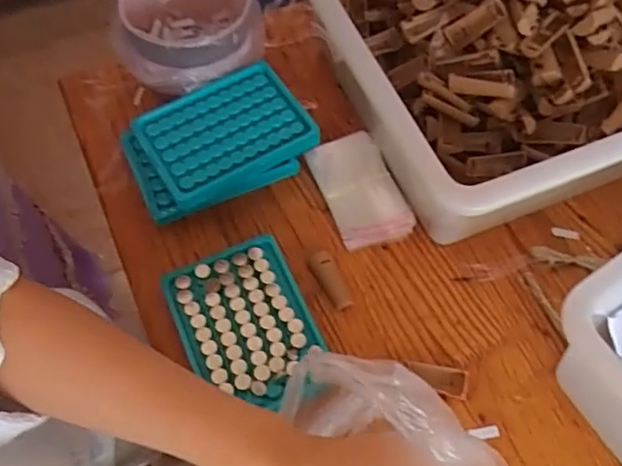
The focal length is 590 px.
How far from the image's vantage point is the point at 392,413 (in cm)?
32.6

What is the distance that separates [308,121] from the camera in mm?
501

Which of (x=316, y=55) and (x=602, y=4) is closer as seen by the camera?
(x=602, y=4)

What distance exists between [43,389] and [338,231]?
0.249 m

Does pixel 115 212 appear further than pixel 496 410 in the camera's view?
Yes

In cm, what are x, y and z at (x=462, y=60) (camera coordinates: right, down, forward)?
(11.9, -13.6, 46.1)

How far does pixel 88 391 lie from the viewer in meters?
0.331

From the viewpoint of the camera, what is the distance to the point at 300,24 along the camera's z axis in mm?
615

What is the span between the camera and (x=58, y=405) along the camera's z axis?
347mm

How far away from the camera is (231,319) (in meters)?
0.448

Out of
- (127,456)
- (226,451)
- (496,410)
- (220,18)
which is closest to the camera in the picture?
(226,451)

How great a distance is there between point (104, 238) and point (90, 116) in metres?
0.553

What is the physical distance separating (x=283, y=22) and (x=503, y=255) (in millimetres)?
333

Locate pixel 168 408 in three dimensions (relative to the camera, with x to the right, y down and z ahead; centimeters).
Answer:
(-7.7, 9.5, 32.5)

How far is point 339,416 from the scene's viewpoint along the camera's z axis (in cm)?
38.5

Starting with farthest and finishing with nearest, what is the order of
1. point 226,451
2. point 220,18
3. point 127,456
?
point 220,18 → point 127,456 → point 226,451

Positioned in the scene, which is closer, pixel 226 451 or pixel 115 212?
pixel 226 451

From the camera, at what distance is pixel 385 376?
33.0 cm

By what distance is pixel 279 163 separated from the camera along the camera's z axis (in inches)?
19.98

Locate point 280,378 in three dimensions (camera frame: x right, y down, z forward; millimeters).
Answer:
(-21, 105, 427)

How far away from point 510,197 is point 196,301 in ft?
0.796

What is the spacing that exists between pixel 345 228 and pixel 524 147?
16.1cm

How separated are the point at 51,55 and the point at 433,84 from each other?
1.037 meters
